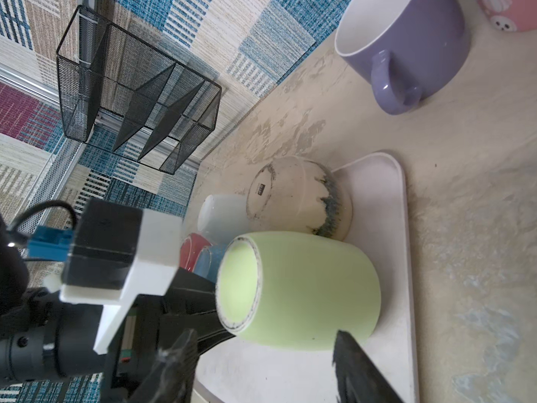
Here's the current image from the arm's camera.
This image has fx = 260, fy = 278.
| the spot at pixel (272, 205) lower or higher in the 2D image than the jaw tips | Higher |
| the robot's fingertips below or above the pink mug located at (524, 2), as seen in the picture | Below |
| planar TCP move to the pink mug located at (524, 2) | Right: 6.8 in, up: 4.8 in |
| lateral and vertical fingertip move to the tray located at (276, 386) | Right: 0.4 in, down: 8.2 in |
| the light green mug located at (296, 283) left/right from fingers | Right: 0.7 in |
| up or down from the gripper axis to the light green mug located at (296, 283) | Down |
